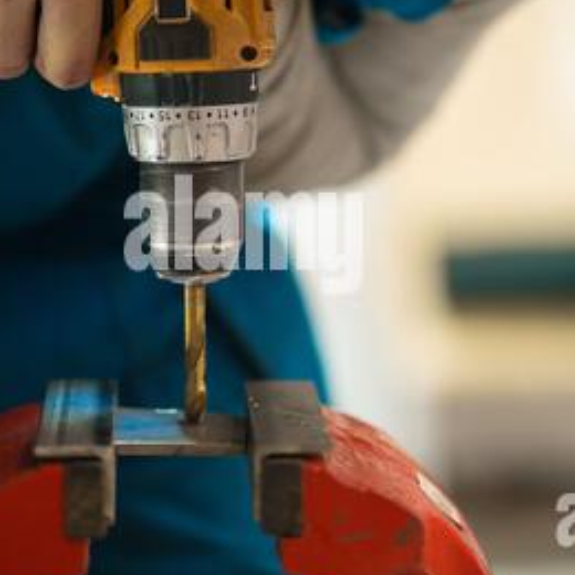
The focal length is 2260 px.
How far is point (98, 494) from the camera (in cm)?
102.4
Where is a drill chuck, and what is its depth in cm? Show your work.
Location: (193, 169)
Edge pixels: (191, 76), (195, 281)
Span in pixels = √((195 - 191)² + (281 - 76)²) = 205 px
Physical span ≈ 9.6 cm
Distance = focal length · physical span / span in pixels = 2260 · 9.6 / 205 = 105.8 cm
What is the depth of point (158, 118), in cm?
104.4
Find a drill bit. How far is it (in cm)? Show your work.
Location: (195, 352)
Edge pixels: (193, 423), (195, 286)
Span in pixels = √((195 - 193)² + (423 - 286)²) = 137 px
Physical span ≈ 6.6 cm
Distance = focal length · physical span / span in pixels = 2260 · 6.6 / 137 = 108.9 cm
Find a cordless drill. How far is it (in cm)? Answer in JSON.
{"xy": [186, 93], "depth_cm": 104.0}
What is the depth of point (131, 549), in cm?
131.3
